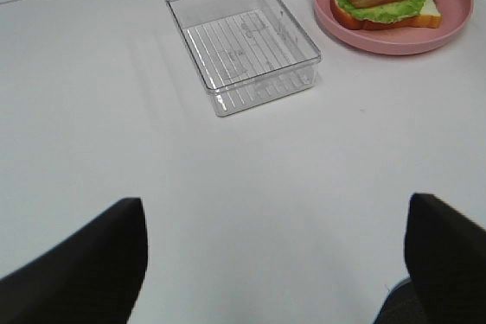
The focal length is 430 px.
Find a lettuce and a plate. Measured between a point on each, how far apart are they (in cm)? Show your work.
Lettuce: pixel (393, 11), depth ≈ 55.3 cm
Plate: pixel (454, 2), depth ≈ 57.8 cm
Difference across the image ≈ 9.1 cm
Depth difference = 57.8 − 55.3 = 2.5 cm
Distance = √(difference across the image² + depth difference²) = √(9.1² + 2.5²) = 9.4 cm
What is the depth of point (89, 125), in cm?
47.1
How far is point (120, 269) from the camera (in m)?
0.101
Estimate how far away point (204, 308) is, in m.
0.342
